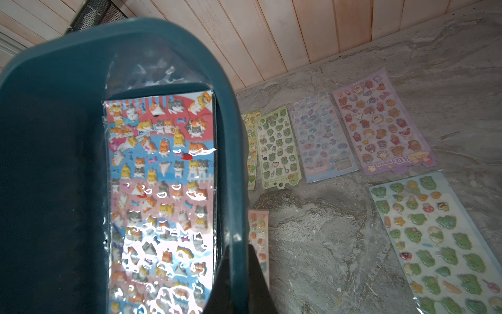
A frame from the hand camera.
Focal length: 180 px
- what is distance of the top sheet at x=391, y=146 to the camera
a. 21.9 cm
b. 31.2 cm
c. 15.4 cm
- b.
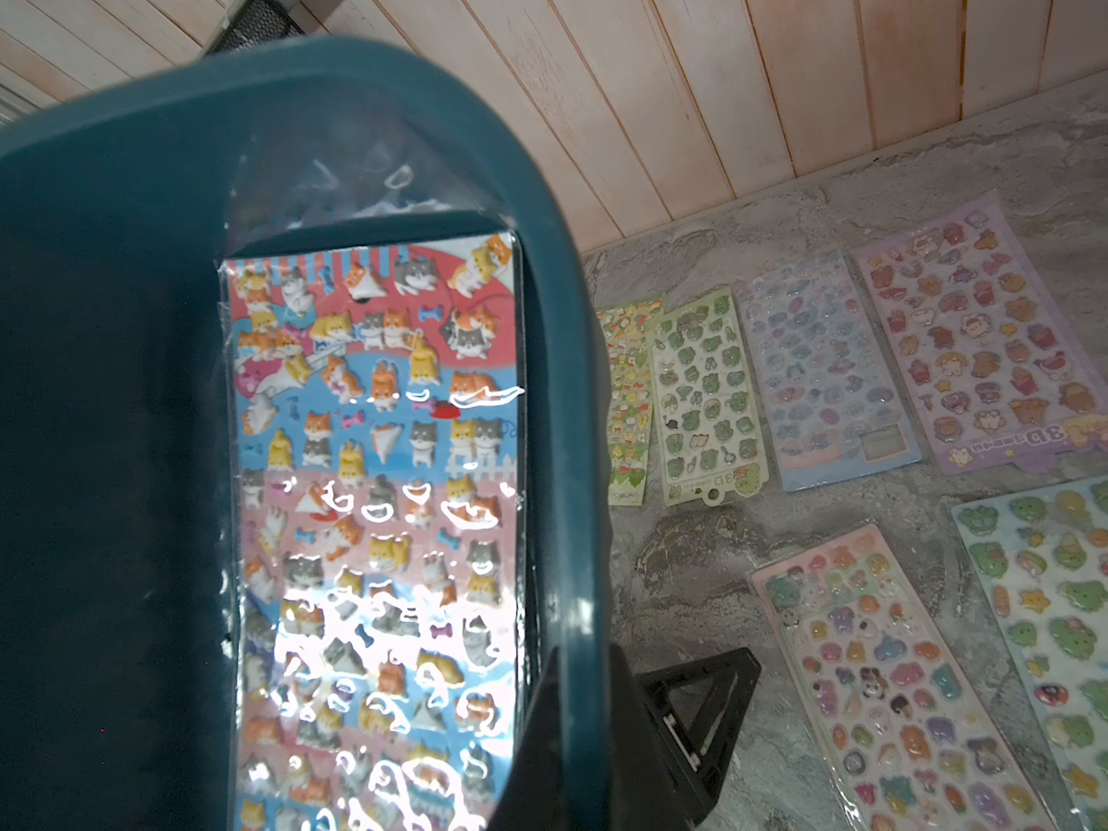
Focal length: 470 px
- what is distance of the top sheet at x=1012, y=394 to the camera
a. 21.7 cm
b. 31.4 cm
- b.
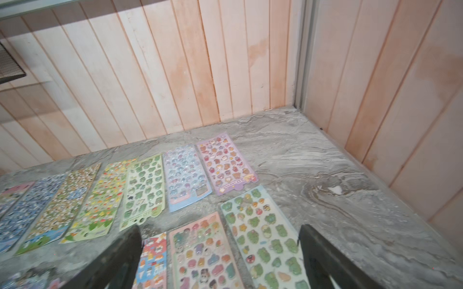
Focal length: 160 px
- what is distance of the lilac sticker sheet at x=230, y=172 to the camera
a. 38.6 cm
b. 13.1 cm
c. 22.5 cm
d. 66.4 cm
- a.
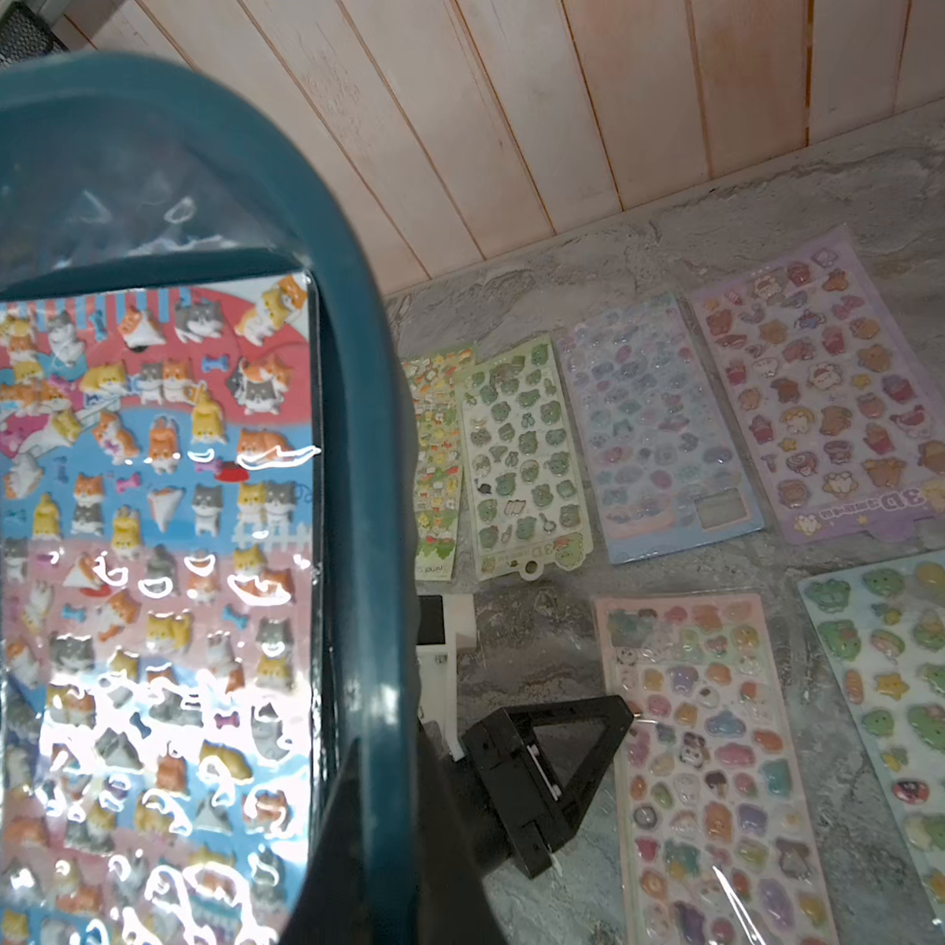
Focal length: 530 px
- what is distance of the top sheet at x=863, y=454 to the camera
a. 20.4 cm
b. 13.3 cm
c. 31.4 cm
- c.
